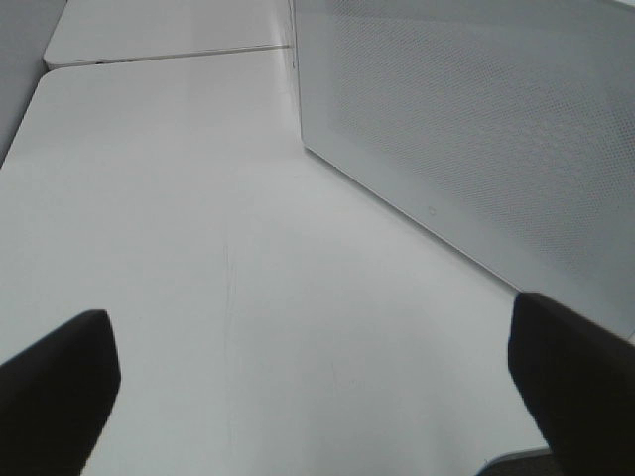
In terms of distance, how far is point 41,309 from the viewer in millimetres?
437

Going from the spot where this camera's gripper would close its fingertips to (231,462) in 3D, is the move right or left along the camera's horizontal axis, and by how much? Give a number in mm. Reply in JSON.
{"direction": "left", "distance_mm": 58}

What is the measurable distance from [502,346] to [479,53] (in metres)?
0.23

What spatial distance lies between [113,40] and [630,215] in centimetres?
74.8

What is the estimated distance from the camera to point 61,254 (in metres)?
0.48

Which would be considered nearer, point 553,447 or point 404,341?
point 553,447

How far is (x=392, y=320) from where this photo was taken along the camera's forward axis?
0.41 metres

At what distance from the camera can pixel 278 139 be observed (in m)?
0.59

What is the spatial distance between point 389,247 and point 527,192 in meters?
0.15

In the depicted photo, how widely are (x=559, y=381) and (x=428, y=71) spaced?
30.0cm

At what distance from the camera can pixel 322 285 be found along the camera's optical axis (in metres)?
0.44

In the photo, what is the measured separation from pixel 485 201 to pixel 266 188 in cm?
23.5

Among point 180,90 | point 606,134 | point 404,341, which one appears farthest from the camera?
point 180,90

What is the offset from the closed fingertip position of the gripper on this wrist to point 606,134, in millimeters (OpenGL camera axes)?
(170, 80, -168)

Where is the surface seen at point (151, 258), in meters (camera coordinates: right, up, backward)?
(-0.158, -0.040, -0.472)

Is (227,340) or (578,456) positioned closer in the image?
(578,456)

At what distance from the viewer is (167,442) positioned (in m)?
0.35

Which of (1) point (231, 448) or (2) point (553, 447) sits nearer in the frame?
(2) point (553, 447)

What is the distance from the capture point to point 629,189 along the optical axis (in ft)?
0.97

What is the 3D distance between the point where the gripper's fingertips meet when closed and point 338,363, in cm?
28.3

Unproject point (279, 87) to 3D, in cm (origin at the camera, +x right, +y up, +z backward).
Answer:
(-4.9, 17.5, -66.4)

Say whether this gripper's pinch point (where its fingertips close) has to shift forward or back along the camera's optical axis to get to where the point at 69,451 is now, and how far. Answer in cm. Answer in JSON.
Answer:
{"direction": "back", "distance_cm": 2.1}

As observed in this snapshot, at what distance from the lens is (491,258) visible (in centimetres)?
43.0

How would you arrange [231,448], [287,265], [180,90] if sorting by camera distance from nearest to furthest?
1. [231,448]
2. [287,265]
3. [180,90]

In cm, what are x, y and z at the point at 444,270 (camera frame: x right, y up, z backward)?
(11.7, -4.9, -44.8)

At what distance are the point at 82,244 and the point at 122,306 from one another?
0.10m

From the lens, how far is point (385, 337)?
404 millimetres
